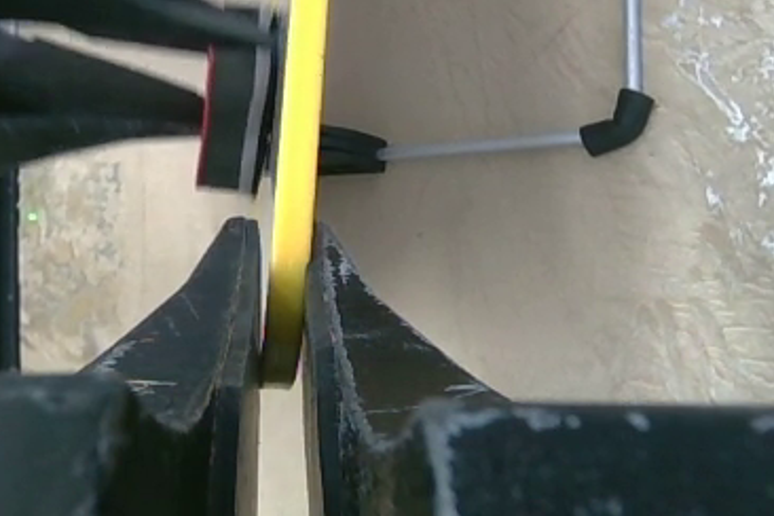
How far must the jaws travel forward to reach the level of the eraser @ (233, 117)? Tell me briefly.
Answer: Looking down the gripper's axis, the fingertips are behind the eraser @ (233, 117) by 5.6 cm.
Test item: indicate whether the eraser @ (233, 117) is located left or right of the gripper. Tell me briefly.
Answer: With respect to the fingers, the eraser @ (233, 117) is located on the left.
